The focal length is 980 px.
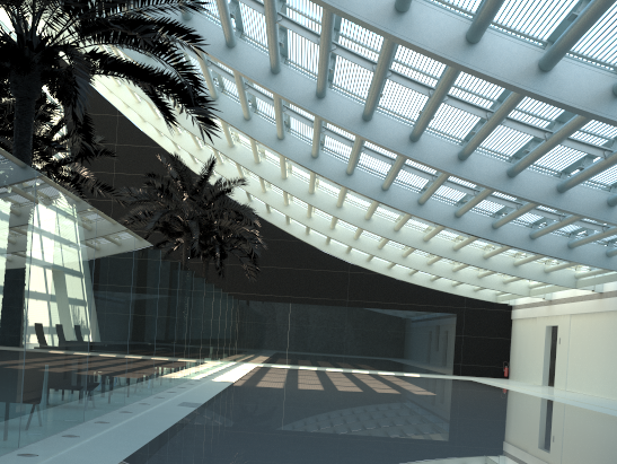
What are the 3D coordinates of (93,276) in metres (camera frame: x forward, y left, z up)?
(12.12, 2.67, -0.55)

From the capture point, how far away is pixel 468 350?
4284 centimetres

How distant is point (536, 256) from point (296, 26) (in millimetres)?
14151

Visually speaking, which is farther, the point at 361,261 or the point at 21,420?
the point at 361,261

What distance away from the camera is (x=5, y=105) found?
19.0 m

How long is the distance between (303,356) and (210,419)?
1082 inches

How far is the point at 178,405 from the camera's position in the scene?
1601 cm

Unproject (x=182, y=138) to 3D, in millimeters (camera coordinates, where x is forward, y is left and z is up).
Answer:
(36983, 4702, 3431)

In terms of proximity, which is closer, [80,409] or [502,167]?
[80,409]

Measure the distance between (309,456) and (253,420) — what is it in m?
4.06

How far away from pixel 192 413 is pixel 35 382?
546 cm

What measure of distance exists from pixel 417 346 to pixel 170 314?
23.3 meters

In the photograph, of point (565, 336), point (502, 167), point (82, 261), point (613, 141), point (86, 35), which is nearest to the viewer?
point (82, 261)

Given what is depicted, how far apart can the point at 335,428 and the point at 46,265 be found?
18.5ft

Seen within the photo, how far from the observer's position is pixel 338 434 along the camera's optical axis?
43.1 ft

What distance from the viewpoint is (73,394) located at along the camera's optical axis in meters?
11.3

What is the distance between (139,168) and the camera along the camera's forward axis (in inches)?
1714

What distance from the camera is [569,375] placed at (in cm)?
3346

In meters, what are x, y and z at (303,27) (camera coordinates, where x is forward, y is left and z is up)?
(15.69, 0.08, 3.14)

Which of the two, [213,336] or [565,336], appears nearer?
[213,336]

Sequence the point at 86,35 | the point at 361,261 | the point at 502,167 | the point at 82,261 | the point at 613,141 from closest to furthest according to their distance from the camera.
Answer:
the point at 82,261 < the point at 86,35 < the point at 613,141 < the point at 502,167 < the point at 361,261

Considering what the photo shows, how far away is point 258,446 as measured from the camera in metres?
11.0

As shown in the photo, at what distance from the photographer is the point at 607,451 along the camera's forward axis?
1327cm
